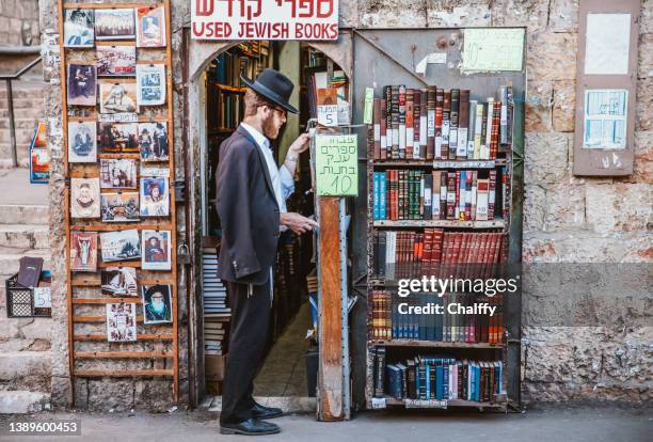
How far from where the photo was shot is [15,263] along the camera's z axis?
5.84 meters

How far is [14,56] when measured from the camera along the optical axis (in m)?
11.2

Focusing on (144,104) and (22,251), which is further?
(22,251)

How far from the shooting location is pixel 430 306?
480cm

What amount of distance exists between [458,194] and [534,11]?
1.26 metres

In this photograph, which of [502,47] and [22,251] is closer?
[502,47]

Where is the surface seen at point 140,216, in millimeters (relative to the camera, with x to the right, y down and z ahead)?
(-1221, -31, 5043)

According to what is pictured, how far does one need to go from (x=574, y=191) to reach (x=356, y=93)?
1.55m

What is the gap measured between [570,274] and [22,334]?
12.7 ft

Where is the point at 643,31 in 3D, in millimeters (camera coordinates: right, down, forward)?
(1995, -1190, 4832)

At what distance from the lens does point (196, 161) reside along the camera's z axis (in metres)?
5.08

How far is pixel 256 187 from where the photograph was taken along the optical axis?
4.49 metres

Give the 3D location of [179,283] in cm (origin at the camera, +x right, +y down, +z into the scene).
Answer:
(-97, 41, 510)

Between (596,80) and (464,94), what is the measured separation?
35.3 inches

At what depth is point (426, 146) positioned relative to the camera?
469cm

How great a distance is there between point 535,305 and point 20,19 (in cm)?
1031

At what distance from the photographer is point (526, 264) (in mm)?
5027

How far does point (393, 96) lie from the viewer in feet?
15.3

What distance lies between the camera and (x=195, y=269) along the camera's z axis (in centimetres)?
511

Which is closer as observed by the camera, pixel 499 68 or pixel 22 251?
pixel 499 68

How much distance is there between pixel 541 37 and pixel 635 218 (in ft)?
4.30
